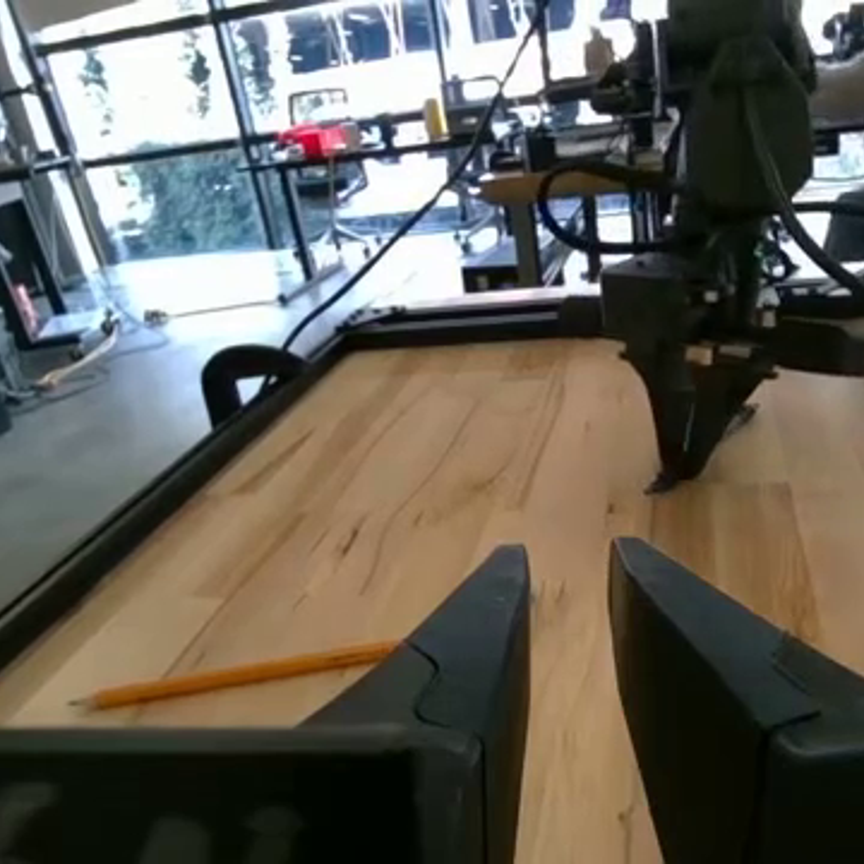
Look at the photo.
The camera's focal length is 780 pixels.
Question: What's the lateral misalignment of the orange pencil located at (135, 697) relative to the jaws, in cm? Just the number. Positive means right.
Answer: -17.8

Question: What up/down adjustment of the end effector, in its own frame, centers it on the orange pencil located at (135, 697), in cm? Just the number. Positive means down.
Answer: 18.0

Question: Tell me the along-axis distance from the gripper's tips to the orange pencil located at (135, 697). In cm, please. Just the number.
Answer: 20.2

